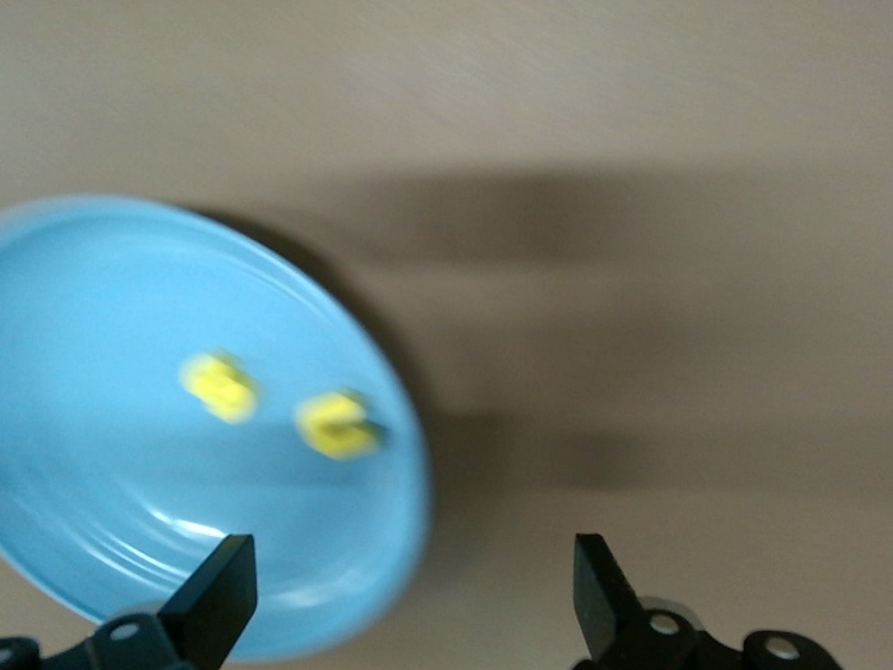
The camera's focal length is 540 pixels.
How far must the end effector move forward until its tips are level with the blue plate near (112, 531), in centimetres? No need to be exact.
8 cm
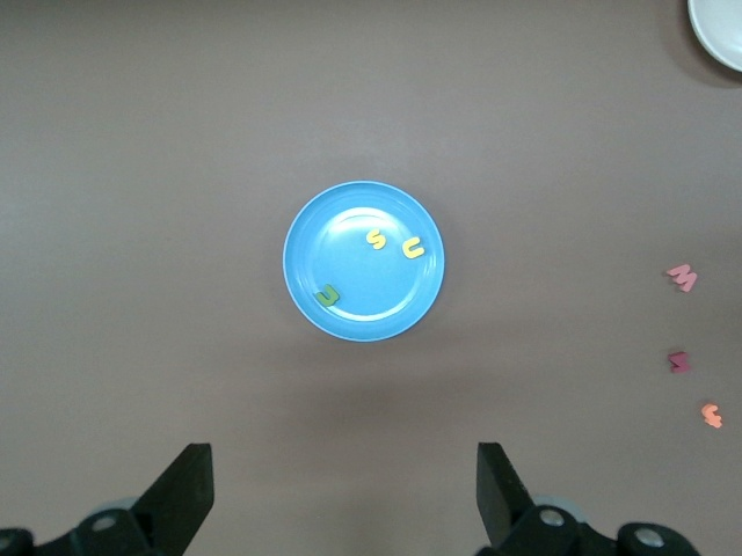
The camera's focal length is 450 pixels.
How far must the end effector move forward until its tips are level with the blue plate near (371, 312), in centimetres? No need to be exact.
41 cm
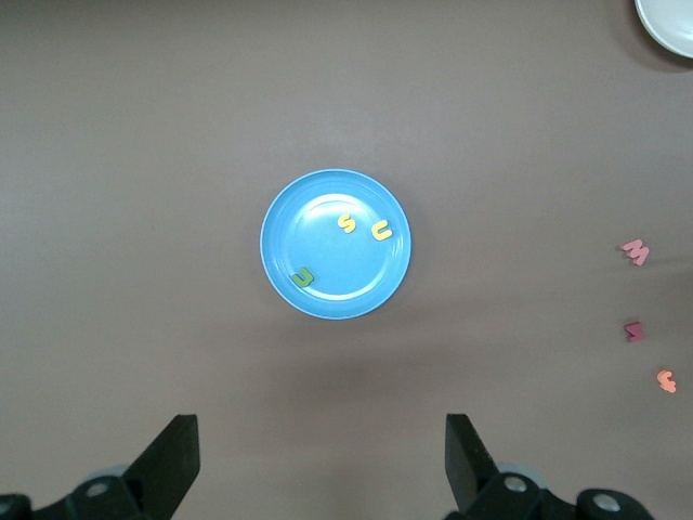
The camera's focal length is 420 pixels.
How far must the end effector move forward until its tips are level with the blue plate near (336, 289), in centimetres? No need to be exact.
41 cm
